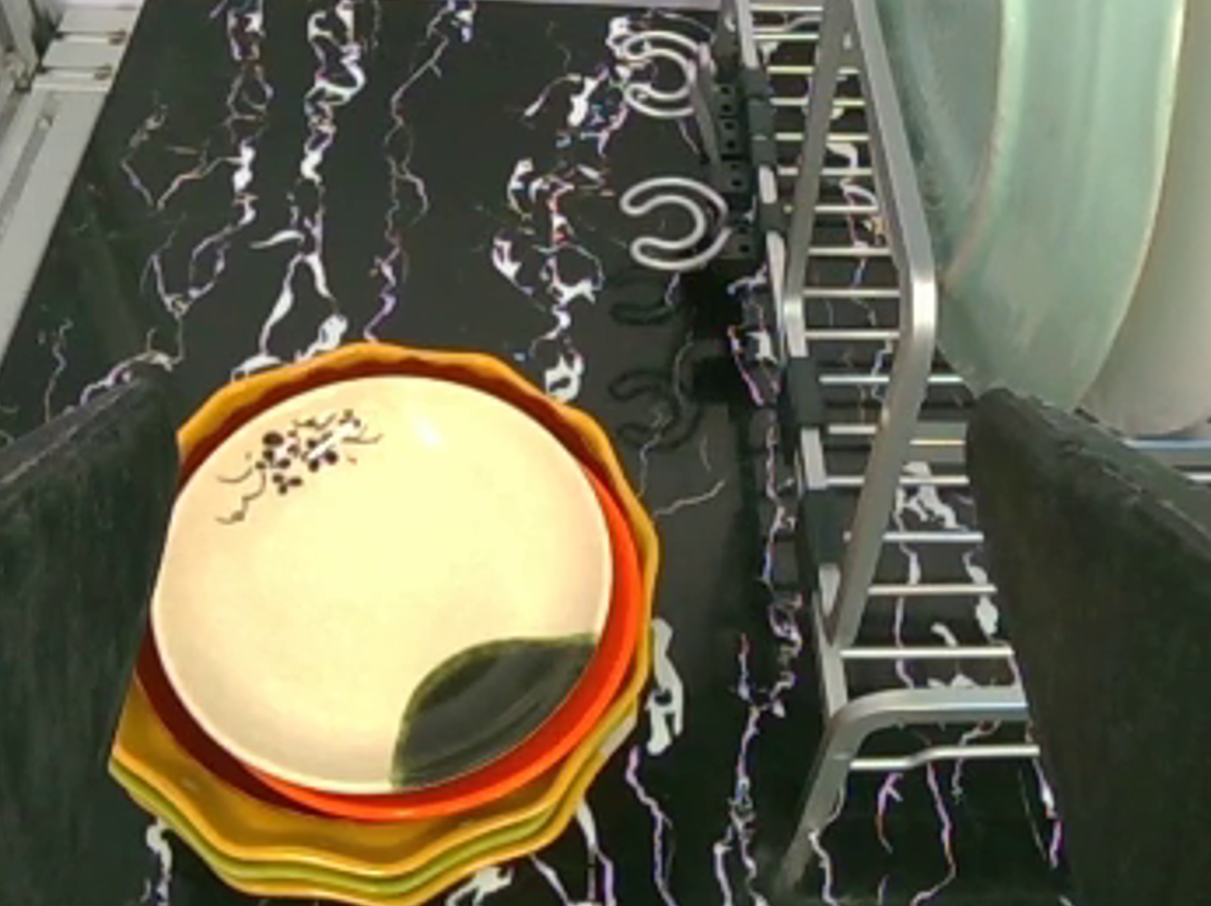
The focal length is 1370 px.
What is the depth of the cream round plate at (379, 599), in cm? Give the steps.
True size ≈ 14.9 cm
Edge pixels: (334, 788), (437, 378)
Size in the image = √((437 − 334)² + (788 − 378)²) = 423 px
Distance from the camera = focal length × true size ÷ size in the image = 1370 × 14.9 ÷ 423 = 48.3 cm
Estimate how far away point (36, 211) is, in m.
0.664
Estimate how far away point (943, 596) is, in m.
0.533
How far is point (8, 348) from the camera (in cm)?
60.0
